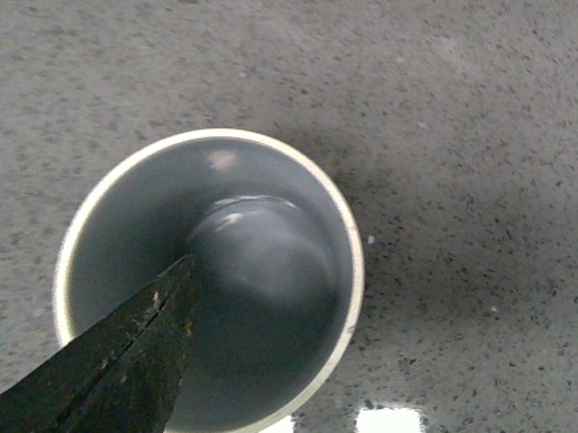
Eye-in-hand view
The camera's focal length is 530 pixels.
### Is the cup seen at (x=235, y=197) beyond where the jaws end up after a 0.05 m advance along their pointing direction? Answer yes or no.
yes

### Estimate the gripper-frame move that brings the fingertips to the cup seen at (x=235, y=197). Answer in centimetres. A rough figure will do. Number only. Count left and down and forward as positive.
[+6, +6, +11]

